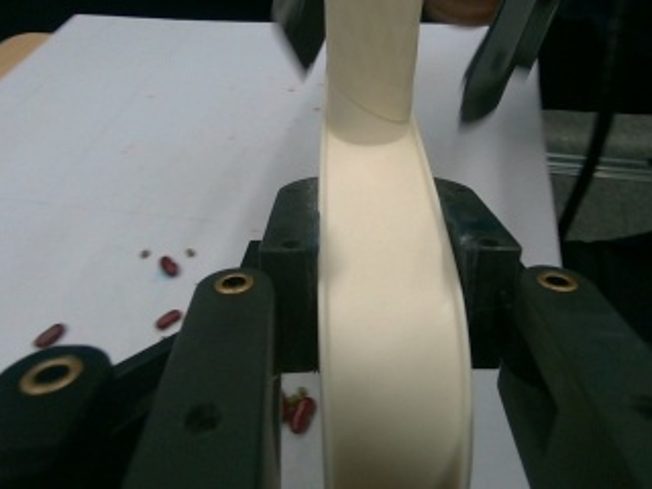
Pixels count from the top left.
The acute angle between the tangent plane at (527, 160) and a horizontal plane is 0 deg.
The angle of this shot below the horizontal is 50 deg.
